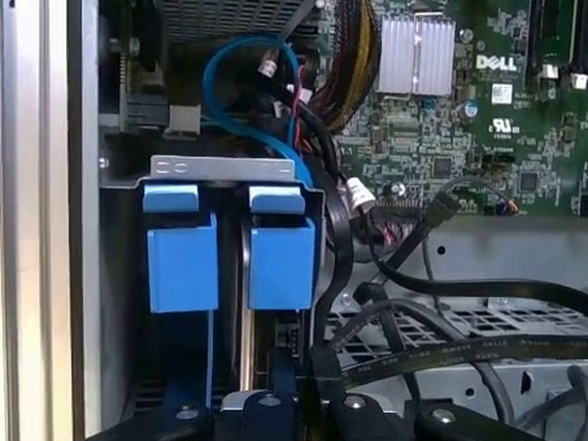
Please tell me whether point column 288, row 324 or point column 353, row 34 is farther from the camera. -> point column 353, row 34
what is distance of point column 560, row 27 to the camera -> 291 millimeters
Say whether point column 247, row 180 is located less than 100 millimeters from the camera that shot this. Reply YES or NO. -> NO
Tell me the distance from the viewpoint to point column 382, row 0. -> 292 millimeters
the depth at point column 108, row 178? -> 155 millimeters
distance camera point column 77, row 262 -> 138 millimeters
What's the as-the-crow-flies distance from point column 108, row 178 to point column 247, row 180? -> 43 millimeters
